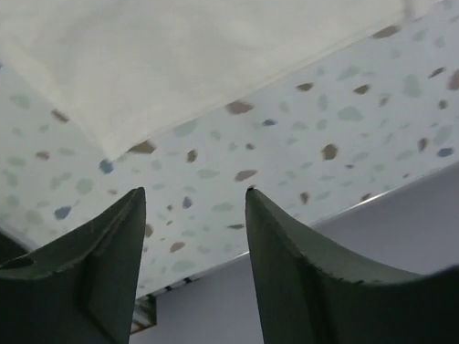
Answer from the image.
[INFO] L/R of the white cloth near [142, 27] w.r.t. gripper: left
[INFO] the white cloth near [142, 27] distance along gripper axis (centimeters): 14.0
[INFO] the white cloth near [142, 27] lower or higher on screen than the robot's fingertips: higher
